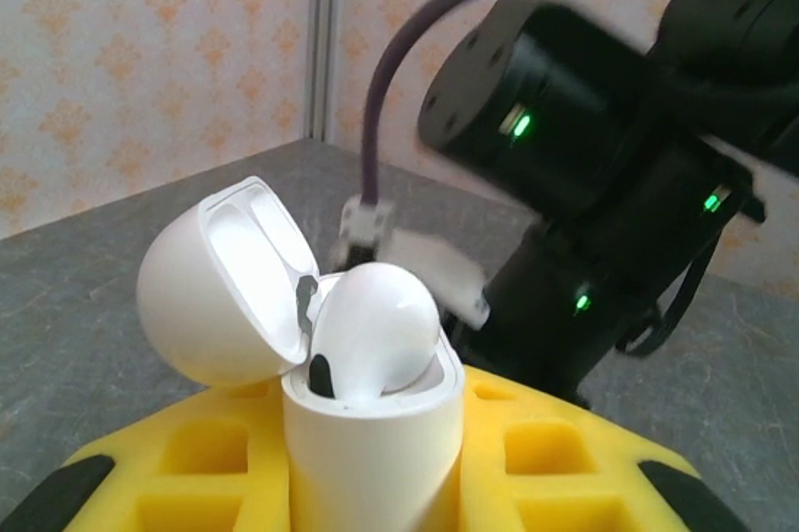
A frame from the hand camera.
1. What's the seated earbud's width? A rough figure will do.
~15 millimeters.
2. I want to know how far the open charging case is from the camera. A rough figure will do.
~57 millimeters.
3. Work out how far the seated earbud is from the camera's viewpoint. A rough figure will do.
~64 millimeters.
